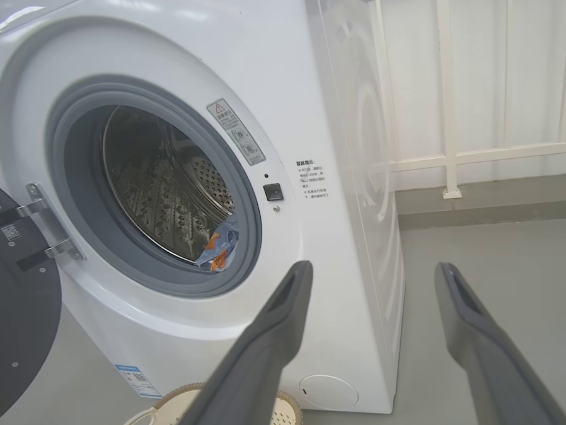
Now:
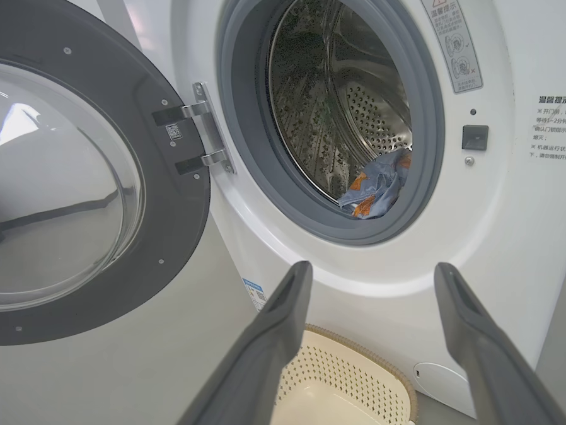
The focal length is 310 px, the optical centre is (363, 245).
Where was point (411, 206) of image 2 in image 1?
[249, 250]
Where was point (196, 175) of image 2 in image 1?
[41, 269]
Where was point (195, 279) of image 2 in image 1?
[59, 387]
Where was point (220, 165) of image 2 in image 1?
[67, 254]
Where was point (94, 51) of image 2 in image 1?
out of view
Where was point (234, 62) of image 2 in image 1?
[66, 161]
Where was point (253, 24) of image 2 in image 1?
[79, 130]
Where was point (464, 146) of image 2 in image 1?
[269, 199]
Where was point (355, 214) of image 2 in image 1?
[213, 269]
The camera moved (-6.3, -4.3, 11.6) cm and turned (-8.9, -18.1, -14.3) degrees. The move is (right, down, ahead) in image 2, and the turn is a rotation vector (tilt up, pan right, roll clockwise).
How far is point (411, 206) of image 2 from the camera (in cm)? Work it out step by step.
Same point in image 1: (249, 250)
Lens distortion: small
Without the rotation = (249, 250) rotated by (8.9, 18.1, 14.3) degrees = (358, 188)
Shift in x = 358 − 411 = -53 px
Pixels from centre = 358 − 363 = -5 px
Depth = (focal length × move right − pixels from centre × move ahead) / shift = (310 × (-6.3) − (-5) × 11.6) / (-53) = (-1953 − (-58)) / (-53) = -1895 / (-53) = 35.8 cm
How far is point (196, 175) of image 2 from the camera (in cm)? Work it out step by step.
Same point in image 1: (41, 269)
Lens distortion: too large to triangulate
Depth by eye ≈ 48.1 cm
